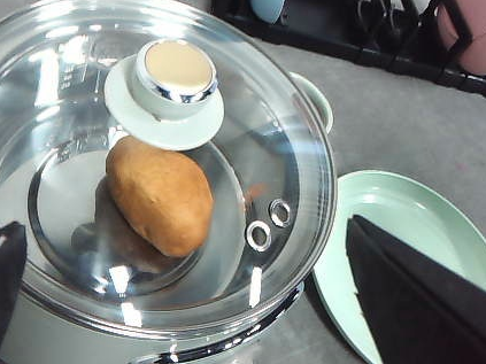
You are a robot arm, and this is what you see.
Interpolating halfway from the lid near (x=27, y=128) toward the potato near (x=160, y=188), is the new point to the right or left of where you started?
Right.

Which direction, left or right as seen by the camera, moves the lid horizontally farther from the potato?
Left.

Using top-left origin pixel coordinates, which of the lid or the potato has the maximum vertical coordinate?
The potato.

